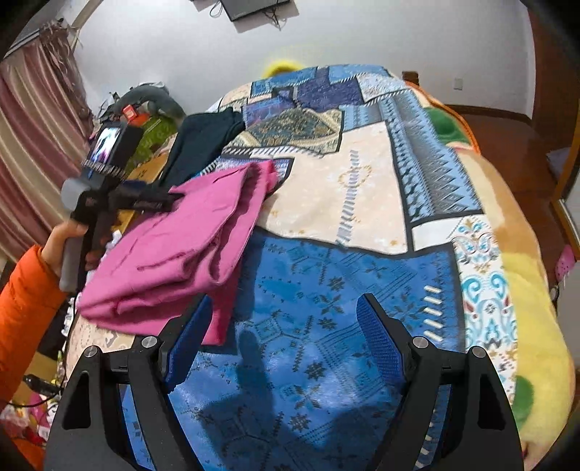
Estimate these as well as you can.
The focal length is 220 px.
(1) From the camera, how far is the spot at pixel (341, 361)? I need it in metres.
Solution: Maybe 0.128 meters.
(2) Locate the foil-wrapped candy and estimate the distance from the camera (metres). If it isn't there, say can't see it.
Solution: can't see it
